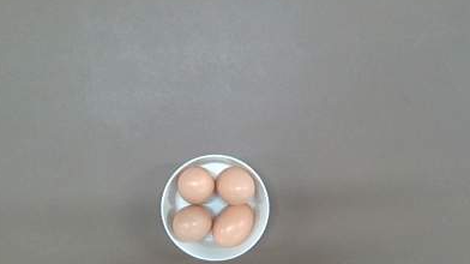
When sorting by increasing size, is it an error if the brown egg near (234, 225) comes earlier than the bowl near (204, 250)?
no

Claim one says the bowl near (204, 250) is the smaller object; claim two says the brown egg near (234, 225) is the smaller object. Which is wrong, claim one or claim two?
claim one

